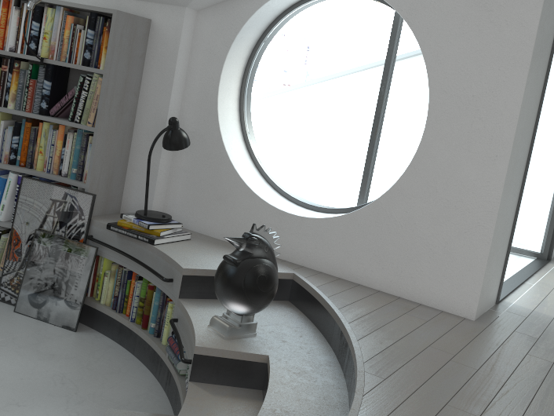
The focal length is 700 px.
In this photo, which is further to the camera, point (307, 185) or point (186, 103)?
point (307, 185)

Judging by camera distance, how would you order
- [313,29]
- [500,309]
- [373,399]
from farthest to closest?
[313,29], [500,309], [373,399]

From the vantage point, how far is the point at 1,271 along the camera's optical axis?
4.92 metres

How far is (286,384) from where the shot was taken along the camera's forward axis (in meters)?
3.05

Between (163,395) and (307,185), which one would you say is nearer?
(163,395)

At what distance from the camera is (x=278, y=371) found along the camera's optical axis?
3163 millimetres

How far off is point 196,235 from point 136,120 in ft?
2.98

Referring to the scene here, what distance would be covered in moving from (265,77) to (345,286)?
105 ft

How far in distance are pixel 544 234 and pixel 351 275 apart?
79.4 feet

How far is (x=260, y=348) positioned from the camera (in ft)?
11.1

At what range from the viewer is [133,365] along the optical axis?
4221 mm

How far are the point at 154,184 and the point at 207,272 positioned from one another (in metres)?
1.09

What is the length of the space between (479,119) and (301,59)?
32.2 metres

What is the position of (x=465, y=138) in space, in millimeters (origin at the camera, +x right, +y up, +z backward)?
(1055, 387, -3824)

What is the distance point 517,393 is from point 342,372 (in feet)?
2.59

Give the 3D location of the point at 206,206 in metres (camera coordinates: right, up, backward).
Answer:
(-0.47, 0.02, -4.74)

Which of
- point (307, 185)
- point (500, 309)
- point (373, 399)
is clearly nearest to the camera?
point (373, 399)

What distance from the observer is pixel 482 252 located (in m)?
3.82

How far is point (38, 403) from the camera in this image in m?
3.61

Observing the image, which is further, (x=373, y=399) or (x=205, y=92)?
(x=205, y=92)

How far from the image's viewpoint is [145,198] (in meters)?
4.37

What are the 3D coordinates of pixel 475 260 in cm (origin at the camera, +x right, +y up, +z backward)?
(110, -29, -384)

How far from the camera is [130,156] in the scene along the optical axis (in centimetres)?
489
